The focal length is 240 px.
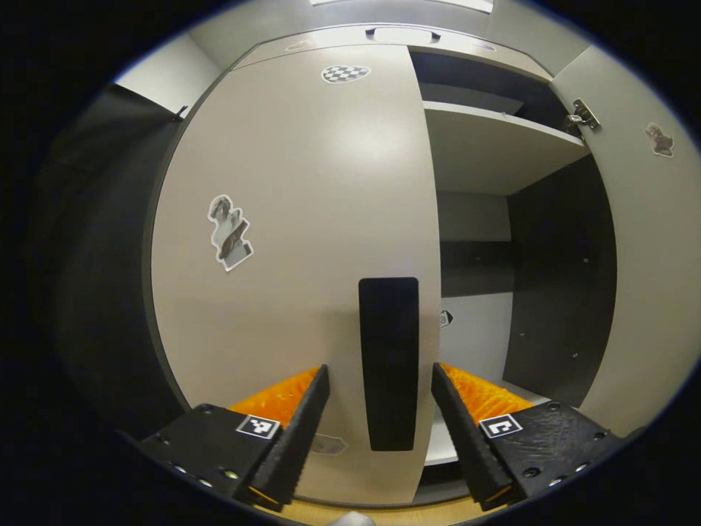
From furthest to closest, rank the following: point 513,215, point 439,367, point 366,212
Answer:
point 513,215 > point 366,212 > point 439,367

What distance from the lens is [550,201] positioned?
259 mm

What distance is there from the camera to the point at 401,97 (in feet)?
0.550

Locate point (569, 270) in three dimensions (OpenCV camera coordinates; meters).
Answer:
(0.310, 0.011, 0.226)

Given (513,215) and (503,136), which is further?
(513,215)

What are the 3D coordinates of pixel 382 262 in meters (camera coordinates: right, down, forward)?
(0.022, 0.000, 0.165)

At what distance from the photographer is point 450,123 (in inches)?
7.72

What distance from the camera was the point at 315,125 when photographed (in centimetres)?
17.2

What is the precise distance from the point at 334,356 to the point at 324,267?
77mm

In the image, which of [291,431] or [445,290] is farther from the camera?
[445,290]

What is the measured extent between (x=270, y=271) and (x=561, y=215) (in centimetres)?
38.7

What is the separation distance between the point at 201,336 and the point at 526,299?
1.624 feet

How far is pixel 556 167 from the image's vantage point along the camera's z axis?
222 mm

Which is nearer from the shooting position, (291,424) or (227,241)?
(291,424)

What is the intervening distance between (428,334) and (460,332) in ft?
1.064

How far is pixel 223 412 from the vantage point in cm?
7.2

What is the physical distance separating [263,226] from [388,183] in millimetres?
102

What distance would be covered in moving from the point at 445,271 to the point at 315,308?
0.331m

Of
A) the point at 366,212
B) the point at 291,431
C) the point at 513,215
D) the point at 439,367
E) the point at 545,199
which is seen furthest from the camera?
the point at 513,215

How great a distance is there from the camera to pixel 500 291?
1.344ft

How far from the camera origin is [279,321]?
16.9cm

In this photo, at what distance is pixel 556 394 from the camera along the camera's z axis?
0.665 ft

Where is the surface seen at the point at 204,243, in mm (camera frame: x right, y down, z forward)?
(-128, -19, 173)
